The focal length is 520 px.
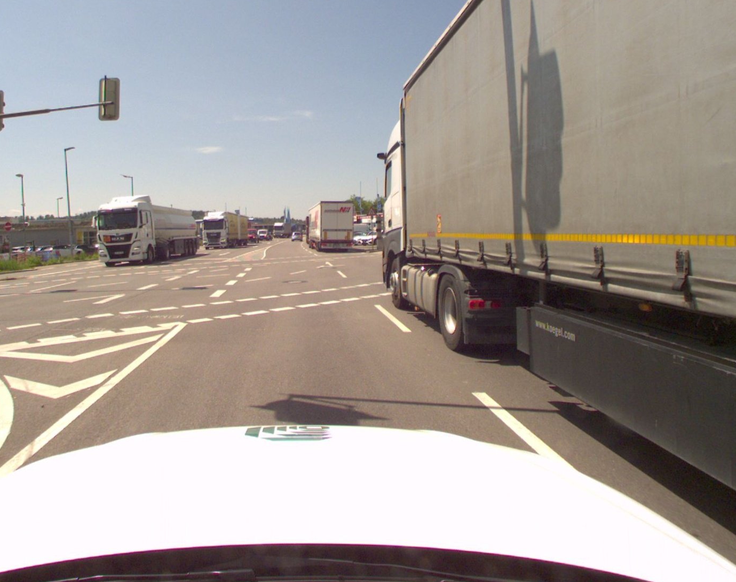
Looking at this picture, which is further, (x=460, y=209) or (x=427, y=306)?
(x=427, y=306)

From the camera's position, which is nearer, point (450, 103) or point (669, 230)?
point (669, 230)

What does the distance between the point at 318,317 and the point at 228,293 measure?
4483mm

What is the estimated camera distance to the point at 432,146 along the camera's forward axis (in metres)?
7.38

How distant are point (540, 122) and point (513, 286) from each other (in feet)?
7.02

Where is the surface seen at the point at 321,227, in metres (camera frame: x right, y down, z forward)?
(-3.63, -4.65, 38.51)

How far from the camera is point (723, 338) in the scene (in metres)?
3.53

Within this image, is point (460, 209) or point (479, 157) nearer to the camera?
point (479, 157)

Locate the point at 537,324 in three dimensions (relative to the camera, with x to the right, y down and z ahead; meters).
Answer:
(1.51, 0.28, 5.17)

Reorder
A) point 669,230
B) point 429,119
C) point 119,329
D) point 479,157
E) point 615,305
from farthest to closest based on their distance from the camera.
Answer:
point 119,329
point 429,119
point 479,157
point 615,305
point 669,230

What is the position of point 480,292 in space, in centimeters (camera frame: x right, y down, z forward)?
(119, 0, 601)

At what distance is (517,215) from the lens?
15.6 ft

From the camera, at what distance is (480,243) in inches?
224

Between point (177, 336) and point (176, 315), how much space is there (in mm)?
2075

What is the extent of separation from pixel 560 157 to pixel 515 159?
30.9 inches

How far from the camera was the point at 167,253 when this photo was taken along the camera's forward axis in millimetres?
30595

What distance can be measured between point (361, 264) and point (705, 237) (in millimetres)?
21720

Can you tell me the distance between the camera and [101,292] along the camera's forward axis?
525 inches

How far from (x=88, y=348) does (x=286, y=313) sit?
12.8 ft

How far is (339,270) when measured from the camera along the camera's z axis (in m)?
20.3

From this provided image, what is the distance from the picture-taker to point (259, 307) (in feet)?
34.0

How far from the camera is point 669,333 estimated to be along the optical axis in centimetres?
380

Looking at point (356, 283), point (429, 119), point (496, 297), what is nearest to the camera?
point (496, 297)
